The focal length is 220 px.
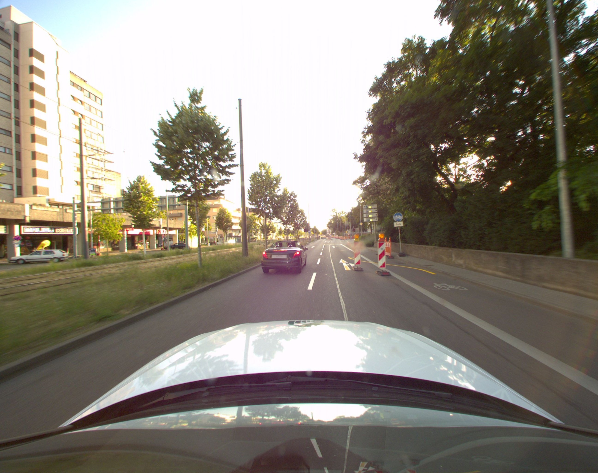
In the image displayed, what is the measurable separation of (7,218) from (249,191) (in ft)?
96.1

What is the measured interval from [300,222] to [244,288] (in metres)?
31.5

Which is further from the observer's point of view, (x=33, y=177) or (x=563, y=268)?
(x=33, y=177)

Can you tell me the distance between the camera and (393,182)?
14.3 meters

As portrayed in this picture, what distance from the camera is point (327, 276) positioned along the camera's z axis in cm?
848

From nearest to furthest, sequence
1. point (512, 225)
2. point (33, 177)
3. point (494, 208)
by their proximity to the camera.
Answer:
1. point (512, 225)
2. point (494, 208)
3. point (33, 177)

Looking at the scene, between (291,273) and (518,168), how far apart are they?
888 centimetres

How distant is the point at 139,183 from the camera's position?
19153 mm

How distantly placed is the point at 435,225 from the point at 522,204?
277 inches

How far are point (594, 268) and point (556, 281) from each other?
881mm

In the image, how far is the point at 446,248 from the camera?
407 inches

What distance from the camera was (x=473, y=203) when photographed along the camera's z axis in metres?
9.90

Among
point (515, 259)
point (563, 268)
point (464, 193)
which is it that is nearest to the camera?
point (563, 268)

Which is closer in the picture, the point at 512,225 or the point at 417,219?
the point at 512,225

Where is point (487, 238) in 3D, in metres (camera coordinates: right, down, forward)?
(8.12, 0.13, 9.85)

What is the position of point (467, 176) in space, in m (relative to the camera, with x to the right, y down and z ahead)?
(12.32, -4.33, 16.76)

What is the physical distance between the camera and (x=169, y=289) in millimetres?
6122

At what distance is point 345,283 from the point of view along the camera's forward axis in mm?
7076

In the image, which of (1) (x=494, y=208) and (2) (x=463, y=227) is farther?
(2) (x=463, y=227)

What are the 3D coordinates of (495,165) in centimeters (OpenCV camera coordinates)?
(766, -272, 889)

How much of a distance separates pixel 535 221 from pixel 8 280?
779 inches

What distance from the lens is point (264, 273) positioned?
9364 mm

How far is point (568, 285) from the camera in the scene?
5074 millimetres
